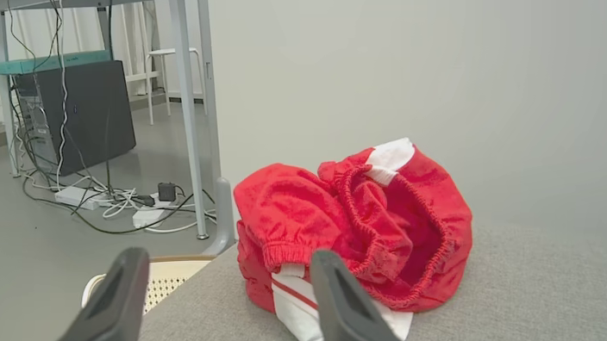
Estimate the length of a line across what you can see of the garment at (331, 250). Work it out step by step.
Actual size ≈ 18.1 cm
Edge pixels: (241, 269), (471, 223)
Apparent size = √((471 − 241)² + (269 − 223)²) = 235 px
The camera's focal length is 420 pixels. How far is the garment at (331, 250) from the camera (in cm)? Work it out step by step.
Distance from the camera = focal length × actual size / apparent size = 420 × 18.1 / 235 = 32.3 cm
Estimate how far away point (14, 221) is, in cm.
163.3
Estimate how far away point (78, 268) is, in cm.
128.3
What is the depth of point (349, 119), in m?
0.812
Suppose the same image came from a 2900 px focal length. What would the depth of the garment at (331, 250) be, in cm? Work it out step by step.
Distance from the camera = focal length × actual size / apparent size = 2900 × 18.1 / 235 = 223.4 cm
